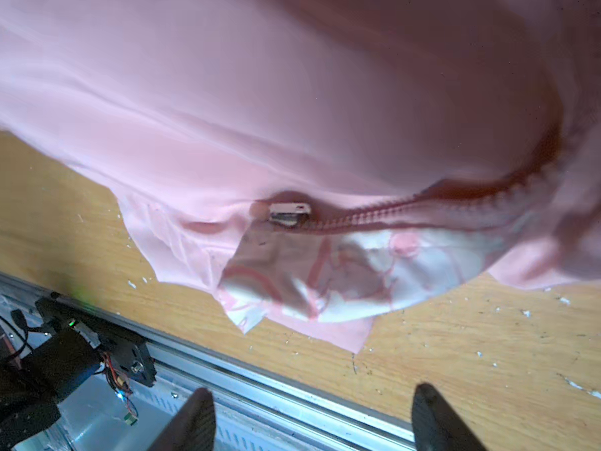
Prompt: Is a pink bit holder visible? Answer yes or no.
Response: no

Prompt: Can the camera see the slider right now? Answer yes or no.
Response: yes

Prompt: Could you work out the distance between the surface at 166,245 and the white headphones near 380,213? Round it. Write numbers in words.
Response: no white headphones in view

